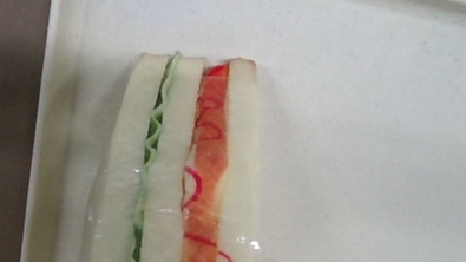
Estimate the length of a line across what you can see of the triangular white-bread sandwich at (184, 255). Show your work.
Physical span ≈ 5.0 cm
Edge pixels: (88, 248), (252, 260)
Span in the image = √((252 - 88)² + (260 - 248)²) = 164 px
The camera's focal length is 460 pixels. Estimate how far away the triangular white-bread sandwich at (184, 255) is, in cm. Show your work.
Distance = focal length · physical span / span in the image = 460 · 5.0 / 164 = 14.0 cm
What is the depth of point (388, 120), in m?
0.200
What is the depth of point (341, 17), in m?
0.190
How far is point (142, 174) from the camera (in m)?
0.146
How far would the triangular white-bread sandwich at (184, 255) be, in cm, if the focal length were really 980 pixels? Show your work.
Distance = focal length · physical span / span in the image = 980 · 5.0 / 164 = 29.9 cm
